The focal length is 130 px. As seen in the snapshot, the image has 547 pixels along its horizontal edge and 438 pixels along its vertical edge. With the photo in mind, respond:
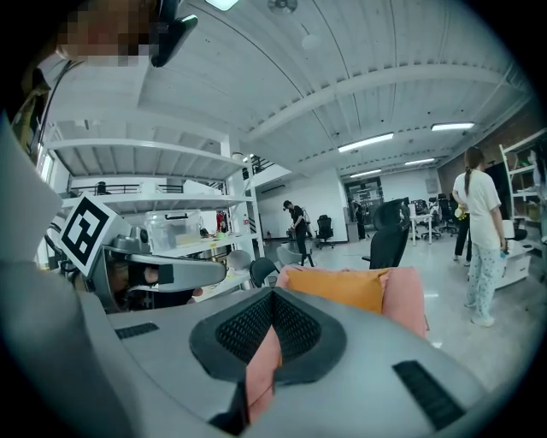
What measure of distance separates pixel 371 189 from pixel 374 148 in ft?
5.933

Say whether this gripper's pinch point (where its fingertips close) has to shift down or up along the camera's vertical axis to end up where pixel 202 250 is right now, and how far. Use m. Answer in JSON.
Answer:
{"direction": "down", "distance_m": 0.180}

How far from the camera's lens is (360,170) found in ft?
13.969

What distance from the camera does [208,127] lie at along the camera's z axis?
5.021ft

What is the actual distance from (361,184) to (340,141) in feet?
8.442

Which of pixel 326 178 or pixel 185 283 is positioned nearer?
pixel 185 283

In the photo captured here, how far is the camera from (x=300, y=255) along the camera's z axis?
5.740 ft

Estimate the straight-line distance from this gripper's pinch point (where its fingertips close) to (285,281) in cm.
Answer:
56.2

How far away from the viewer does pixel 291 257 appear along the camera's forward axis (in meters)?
1.701

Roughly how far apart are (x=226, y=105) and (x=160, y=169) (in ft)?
4.323

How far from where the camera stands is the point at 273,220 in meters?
5.690

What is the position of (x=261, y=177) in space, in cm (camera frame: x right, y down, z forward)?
(-48.0, -164.8, 464.5)

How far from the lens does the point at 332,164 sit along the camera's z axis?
13.553 ft

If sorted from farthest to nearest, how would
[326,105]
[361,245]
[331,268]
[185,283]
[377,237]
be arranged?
[361,245] → [331,268] → [326,105] → [377,237] → [185,283]

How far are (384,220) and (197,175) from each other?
1901 millimetres

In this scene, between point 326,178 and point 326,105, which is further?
point 326,178

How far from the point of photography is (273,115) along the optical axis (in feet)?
5.947

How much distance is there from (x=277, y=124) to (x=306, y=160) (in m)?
2.117

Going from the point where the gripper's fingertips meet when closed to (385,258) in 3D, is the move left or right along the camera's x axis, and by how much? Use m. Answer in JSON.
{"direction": "right", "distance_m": 0.657}

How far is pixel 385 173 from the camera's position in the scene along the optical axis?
3943 mm

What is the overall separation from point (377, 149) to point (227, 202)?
454.7 centimetres

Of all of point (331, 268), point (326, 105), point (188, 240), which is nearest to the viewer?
point (188, 240)

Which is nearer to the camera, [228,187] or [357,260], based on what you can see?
[228,187]

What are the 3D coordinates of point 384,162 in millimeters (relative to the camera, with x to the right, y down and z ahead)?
(4117, -2194, 3688)

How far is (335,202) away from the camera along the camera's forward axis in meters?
4.371

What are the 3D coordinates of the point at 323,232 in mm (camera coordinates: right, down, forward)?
(1768, 380, 4414)

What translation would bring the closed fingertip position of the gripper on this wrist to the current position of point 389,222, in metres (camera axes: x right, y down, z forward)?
(0.679, -0.046, 0.495)
